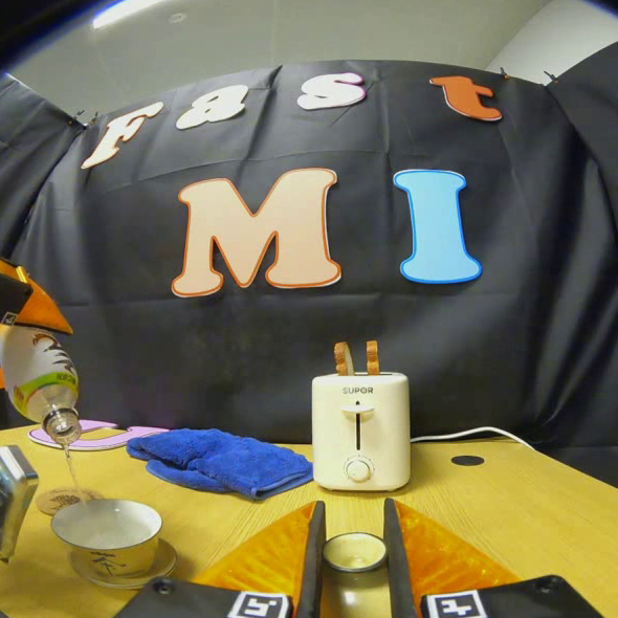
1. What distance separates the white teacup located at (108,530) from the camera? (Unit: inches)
Approximately 6.9 in.
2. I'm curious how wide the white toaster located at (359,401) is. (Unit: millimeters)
Around 131 mm, I'd say.
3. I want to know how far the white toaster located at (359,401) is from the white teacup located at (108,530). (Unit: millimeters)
About 328 mm apart.
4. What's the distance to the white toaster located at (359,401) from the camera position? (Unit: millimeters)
I'd say 423 mm.
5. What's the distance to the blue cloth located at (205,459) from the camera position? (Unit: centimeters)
Close to 47.5 cm.
